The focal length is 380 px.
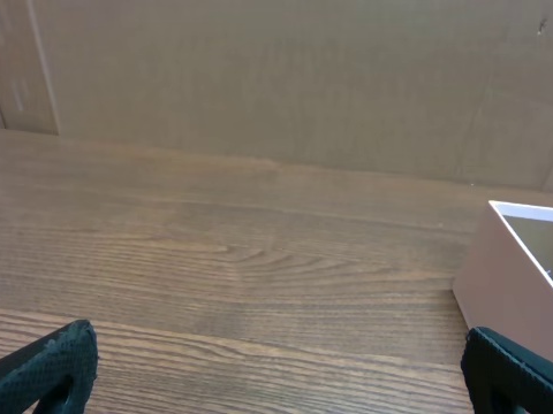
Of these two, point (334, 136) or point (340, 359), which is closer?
point (340, 359)

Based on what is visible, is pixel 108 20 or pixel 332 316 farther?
pixel 108 20

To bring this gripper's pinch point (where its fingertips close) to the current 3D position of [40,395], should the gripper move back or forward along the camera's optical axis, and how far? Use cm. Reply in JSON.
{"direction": "back", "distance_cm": 2.1}

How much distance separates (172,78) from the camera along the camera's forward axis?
56.4 cm

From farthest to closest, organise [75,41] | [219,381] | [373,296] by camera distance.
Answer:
[75,41] > [373,296] > [219,381]

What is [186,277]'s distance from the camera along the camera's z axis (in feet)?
1.178

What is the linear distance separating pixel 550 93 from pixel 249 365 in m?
0.555

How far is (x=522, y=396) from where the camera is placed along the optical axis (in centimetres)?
7.2

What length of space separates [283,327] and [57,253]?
239 mm

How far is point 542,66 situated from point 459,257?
1.014 feet

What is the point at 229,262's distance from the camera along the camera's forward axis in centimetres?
38.3

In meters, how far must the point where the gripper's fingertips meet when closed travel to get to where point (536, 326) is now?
0.208

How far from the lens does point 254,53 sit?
534 millimetres

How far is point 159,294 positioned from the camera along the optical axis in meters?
0.337

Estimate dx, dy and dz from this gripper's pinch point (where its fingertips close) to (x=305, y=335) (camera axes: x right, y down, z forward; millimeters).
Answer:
(24, 72, 214)

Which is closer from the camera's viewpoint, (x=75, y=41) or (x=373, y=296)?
(x=373, y=296)

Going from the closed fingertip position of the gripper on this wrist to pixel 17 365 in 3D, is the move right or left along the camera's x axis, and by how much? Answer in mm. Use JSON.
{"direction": "left", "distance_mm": 49}

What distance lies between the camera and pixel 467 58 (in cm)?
51.1

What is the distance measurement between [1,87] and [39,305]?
1.526 ft

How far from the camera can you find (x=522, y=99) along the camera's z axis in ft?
1.744

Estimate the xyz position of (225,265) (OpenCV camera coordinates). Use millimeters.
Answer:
(-52, 59, 379)

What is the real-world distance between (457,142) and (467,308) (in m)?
0.328

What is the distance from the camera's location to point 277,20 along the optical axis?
1.667 feet

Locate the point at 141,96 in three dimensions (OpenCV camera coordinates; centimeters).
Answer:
(-21.0, -17.3, 58.4)

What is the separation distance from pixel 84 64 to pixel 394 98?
0.467 metres

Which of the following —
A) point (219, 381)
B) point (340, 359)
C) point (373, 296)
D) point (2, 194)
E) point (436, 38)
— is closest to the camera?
point (219, 381)

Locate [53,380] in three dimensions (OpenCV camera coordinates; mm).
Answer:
(-47, 36, 78)
